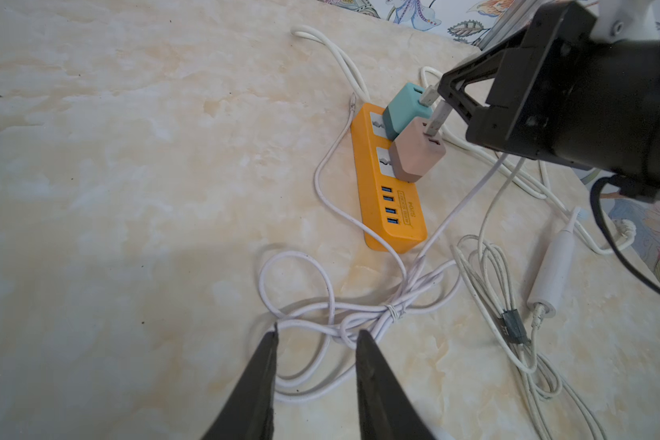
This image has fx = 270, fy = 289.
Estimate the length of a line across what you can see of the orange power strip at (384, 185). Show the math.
Physical size ~ 15.9 cm
Edges: (364, 103), (401, 253)
Size in the image = sqrt((401 - 364)**2 + (253 - 103)**2) = 154 px
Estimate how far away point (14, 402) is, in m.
0.131
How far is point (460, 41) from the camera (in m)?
0.679
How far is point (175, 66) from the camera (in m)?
0.274
